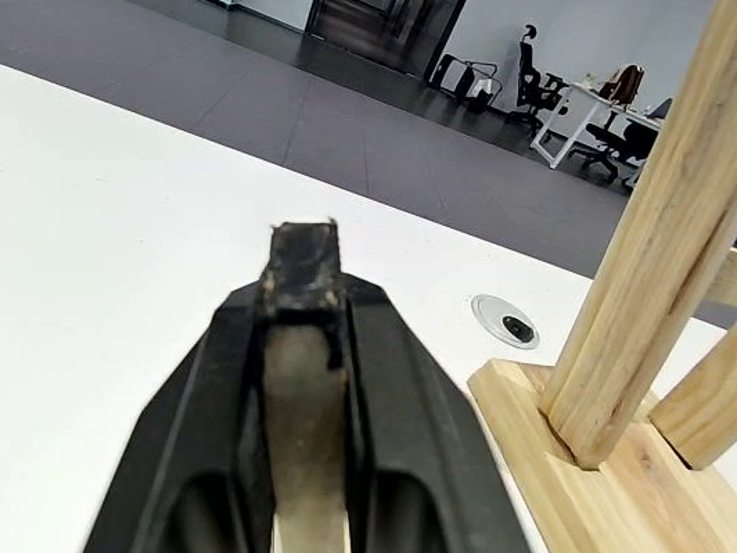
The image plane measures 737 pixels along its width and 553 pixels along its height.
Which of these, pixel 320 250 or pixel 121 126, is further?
pixel 121 126

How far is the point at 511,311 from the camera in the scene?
1.264 ft

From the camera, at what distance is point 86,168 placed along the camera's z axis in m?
0.296

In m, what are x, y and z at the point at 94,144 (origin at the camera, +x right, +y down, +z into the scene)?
(-0.222, -0.107, 0.325)

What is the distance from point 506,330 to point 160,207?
28.8 cm

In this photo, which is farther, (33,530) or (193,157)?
(193,157)

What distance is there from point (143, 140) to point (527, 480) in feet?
1.267

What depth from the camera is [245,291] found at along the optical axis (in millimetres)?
83

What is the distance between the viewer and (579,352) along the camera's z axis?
0.228 meters

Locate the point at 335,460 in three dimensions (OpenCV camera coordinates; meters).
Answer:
(-0.006, 0.032, 0.072)

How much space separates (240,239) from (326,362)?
258 mm

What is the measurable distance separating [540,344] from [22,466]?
13.60 inches

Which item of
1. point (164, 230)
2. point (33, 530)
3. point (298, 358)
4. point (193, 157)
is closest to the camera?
point (298, 358)

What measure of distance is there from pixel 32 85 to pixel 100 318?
0.996 ft

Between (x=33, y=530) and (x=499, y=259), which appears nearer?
(x=33, y=530)

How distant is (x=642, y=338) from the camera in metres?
0.199

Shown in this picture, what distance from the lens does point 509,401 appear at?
0.257m

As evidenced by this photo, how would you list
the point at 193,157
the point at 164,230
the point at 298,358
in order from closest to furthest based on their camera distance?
the point at 298,358, the point at 164,230, the point at 193,157

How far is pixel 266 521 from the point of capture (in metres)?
0.066

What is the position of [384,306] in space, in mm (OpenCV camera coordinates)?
(3, 6, 77)

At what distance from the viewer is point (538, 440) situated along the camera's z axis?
0.236 m

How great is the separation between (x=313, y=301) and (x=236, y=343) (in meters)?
0.016

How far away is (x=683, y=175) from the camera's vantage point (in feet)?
0.579
